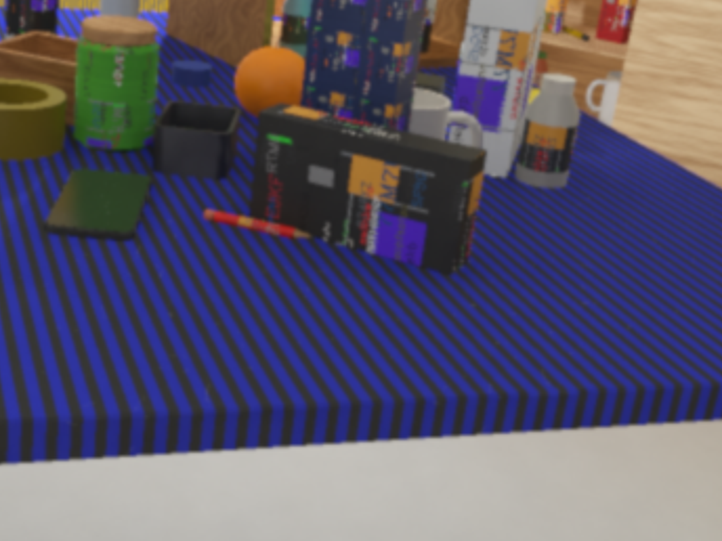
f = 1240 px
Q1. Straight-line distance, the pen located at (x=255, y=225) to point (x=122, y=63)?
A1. roughly 0.23 meters

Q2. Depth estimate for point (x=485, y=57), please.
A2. Depth: 1.20 meters.

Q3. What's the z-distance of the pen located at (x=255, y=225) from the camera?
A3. It's roughly 1.01 meters from the lens.

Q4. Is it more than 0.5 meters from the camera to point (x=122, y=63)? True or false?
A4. True

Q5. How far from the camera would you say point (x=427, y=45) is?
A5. 1.68 meters from the camera.

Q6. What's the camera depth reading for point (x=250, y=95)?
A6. Estimated at 1.30 meters.

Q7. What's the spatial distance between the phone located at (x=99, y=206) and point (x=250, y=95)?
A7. Roughly 0.34 meters in a straight line.

